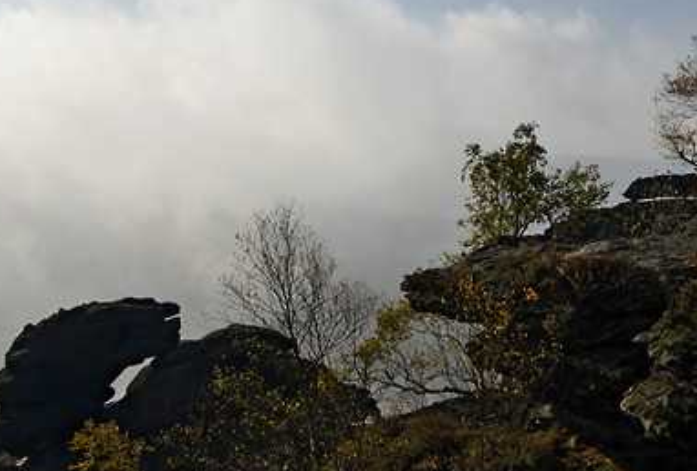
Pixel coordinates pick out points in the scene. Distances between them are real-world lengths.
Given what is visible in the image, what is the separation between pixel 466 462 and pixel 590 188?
22330mm

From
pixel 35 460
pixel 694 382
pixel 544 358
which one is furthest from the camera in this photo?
pixel 35 460

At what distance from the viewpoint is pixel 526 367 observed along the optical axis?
30.6 meters

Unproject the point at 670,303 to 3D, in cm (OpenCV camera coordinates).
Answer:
(1345, 287, 2822)

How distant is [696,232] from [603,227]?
10908mm

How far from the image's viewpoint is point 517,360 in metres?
30.9

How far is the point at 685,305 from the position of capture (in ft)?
90.9

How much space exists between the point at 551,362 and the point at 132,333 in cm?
3416

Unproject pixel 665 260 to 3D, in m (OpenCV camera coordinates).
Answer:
(14.82, 1.17, 31.78)

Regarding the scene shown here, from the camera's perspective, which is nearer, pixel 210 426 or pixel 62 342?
pixel 210 426

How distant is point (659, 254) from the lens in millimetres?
32396

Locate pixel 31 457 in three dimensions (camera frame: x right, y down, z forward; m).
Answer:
(-22.56, 15.89, 49.31)

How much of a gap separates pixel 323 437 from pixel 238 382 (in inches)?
243

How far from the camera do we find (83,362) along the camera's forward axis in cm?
5184

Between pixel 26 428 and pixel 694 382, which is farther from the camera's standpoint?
pixel 26 428

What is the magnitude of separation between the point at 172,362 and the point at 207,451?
1148 centimetres

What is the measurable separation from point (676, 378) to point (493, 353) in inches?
284

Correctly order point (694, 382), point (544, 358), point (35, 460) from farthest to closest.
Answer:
point (35, 460), point (544, 358), point (694, 382)

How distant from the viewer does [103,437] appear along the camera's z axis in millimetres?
36688

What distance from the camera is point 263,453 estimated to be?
40.6m

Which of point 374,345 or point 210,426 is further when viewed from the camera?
point 210,426

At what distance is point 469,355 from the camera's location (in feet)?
96.3

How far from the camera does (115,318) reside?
53385 millimetres
